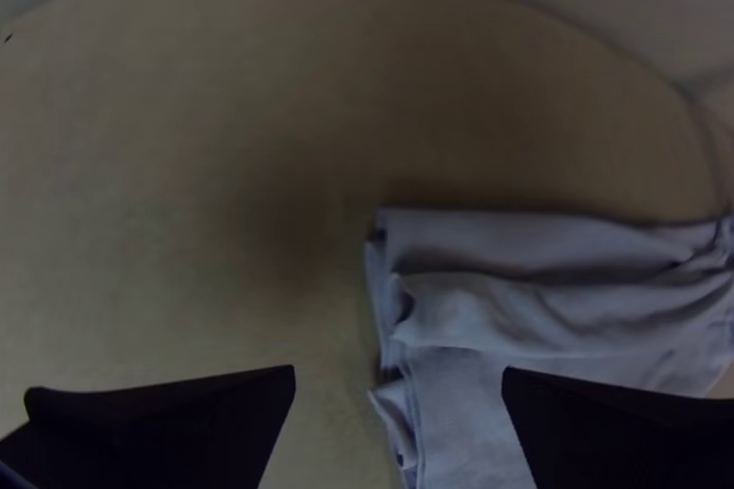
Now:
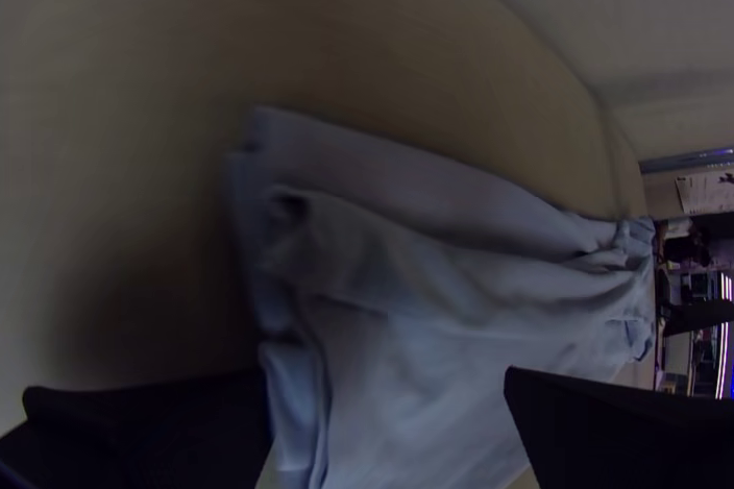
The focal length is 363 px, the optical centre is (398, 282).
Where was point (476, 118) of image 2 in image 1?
[562, 159]
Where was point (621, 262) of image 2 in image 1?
[720, 263]
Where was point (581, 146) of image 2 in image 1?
[673, 150]
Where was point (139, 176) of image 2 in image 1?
[301, 268]
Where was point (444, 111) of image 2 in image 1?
[531, 162]
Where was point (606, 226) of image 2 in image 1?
[703, 229]
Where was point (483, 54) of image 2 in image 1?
[560, 90]
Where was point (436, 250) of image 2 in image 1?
[532, 291]
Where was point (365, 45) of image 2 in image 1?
[453, 122]
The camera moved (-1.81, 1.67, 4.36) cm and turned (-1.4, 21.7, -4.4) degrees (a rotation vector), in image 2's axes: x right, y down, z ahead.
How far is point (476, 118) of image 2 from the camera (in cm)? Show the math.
Match in image 1: (562, 159)
Lens distortion: too large to triangulate
Estimated depth ~ 20.7 cm
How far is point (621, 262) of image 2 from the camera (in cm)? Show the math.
Match in image 1: (720, 263)
Lens distortion: too large to triangulate
Estimated depth ~ 36.7 cm
